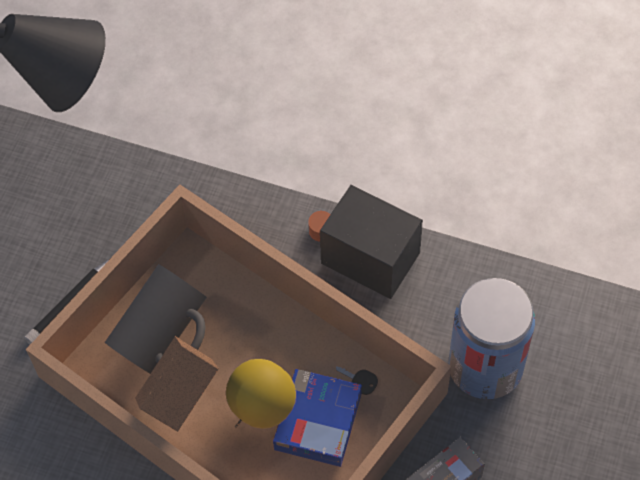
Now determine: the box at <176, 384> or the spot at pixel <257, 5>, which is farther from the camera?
My answer is the spot at pixel <257, 5>.

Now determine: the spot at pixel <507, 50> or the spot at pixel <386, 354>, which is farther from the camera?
My answer is the spot at pixel <507, 50>.

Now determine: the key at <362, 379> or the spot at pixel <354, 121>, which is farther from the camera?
My answer is the spot at pixel <354, 121>.

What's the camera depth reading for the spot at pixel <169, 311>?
Roughly 1.62m from the viewpoint.

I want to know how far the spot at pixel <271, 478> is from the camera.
I'd say 1.62m.

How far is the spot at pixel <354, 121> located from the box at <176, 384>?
Around 1.18m.

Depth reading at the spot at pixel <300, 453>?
1.62m, roughly.

